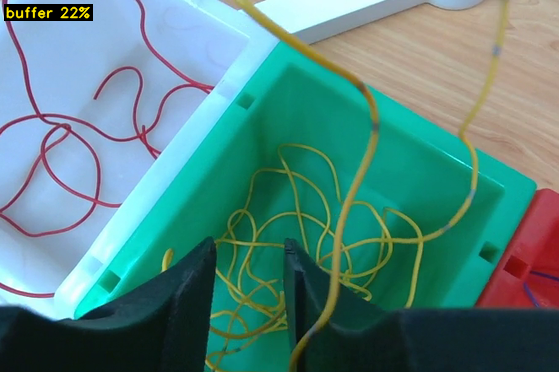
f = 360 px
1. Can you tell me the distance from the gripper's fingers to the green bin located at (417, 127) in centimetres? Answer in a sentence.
From the fingertips, the distance to the green bin located at (417, 127) comes to 8 cm.
